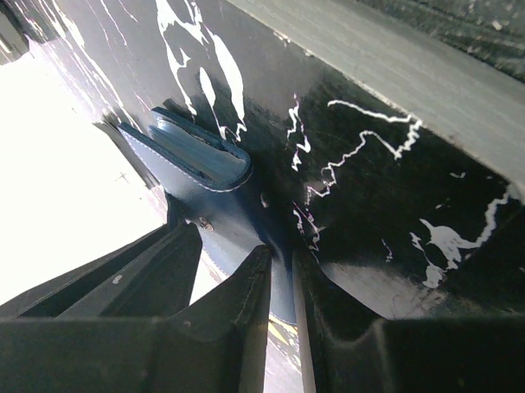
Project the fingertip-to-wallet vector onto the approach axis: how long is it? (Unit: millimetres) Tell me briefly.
Approx. 10 millimetres.
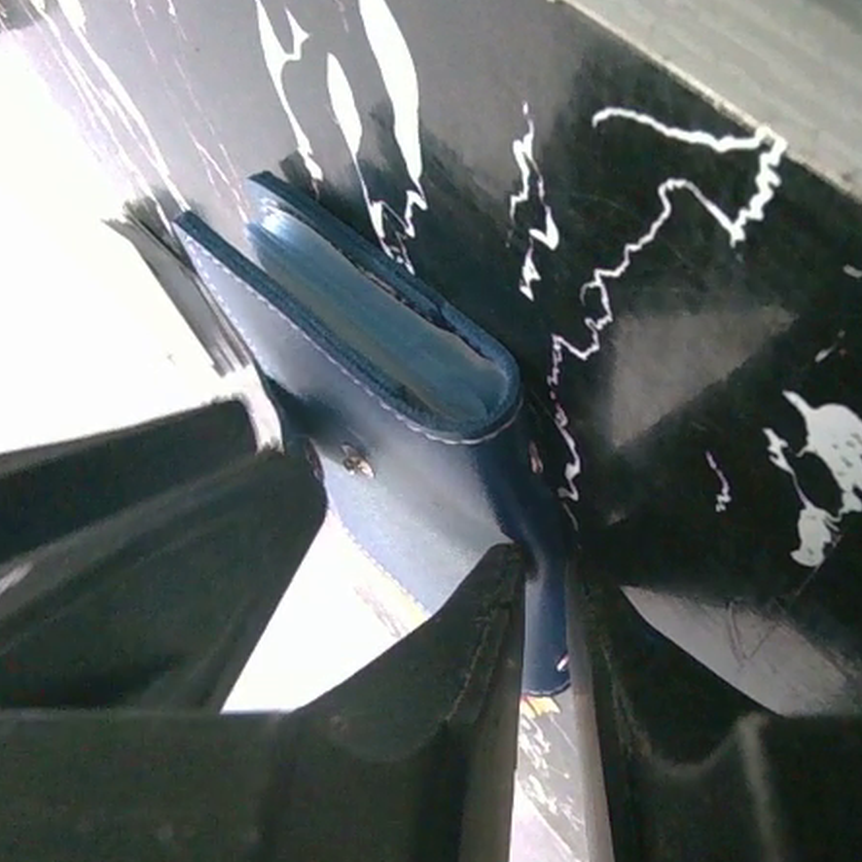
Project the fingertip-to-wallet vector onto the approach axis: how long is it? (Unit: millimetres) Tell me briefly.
Approx. 9 millimetres.
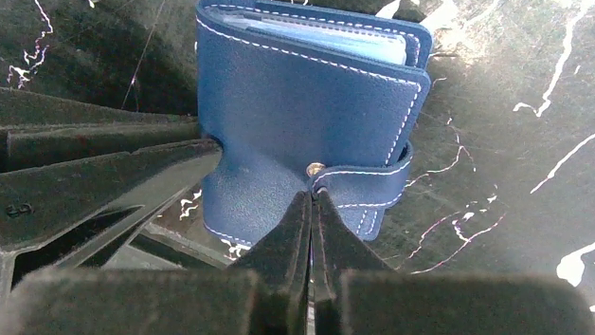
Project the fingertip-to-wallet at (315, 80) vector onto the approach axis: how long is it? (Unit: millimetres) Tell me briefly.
Approx. 21 millimetres.
